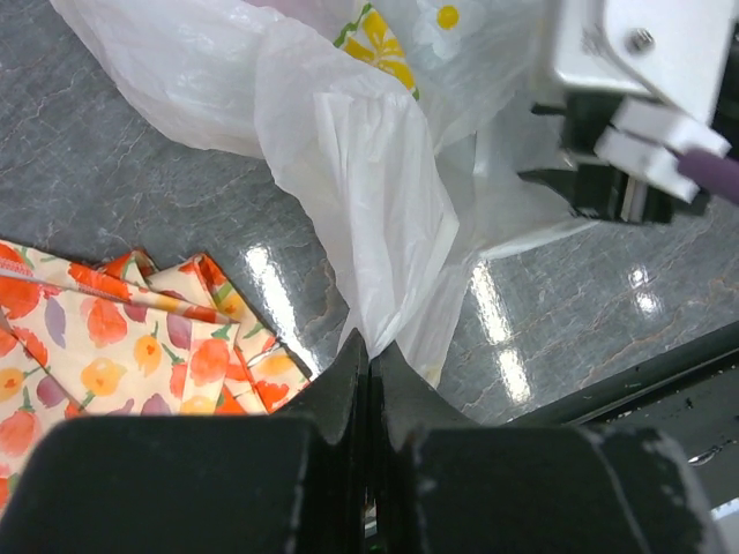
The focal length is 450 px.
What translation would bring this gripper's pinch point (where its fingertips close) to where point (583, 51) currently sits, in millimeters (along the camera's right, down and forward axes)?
(56, -78, -31)

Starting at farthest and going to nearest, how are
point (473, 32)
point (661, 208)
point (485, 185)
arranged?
point (485, 185)
point (473, 32)
point (661, 208)

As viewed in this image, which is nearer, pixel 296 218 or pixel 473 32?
pixel 473 32

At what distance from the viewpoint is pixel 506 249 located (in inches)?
12.78

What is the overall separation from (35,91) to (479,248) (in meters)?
0.31

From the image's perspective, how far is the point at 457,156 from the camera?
313mm

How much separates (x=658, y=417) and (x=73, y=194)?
47.7 cm

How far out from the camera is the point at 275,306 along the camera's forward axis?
32.3 centimetres

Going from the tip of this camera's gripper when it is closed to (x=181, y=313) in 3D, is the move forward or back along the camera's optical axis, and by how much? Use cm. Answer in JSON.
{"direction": "forward", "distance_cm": 14.4}

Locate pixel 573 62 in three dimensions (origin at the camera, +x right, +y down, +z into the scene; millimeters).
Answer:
(52, -57, 119)

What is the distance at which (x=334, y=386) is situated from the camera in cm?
9.5

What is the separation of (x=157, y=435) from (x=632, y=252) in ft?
1.28

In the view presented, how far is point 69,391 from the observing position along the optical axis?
0.957 ft

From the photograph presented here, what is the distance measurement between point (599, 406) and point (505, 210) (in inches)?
7.45

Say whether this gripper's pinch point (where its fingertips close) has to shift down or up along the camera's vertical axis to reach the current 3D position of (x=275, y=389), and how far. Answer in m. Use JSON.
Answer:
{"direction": "down", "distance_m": 0.059}

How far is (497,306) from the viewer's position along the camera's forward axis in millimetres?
345

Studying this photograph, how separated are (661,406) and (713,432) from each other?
0.177 ft

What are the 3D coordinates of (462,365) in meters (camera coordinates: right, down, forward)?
(0.066, 0.066, 0.347)

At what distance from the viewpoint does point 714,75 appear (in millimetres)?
120

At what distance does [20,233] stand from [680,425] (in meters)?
0.52

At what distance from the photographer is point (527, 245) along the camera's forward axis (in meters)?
0.32

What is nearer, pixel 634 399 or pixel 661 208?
pixel 661 208

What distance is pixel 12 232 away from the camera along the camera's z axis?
296 millimetres

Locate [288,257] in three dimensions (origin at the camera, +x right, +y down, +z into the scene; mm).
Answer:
(-62, -15, 321)

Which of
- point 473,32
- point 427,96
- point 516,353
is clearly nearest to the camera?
point 473,32

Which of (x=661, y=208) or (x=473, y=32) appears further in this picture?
(x=473, y=32)

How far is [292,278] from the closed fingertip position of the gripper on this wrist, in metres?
0.18
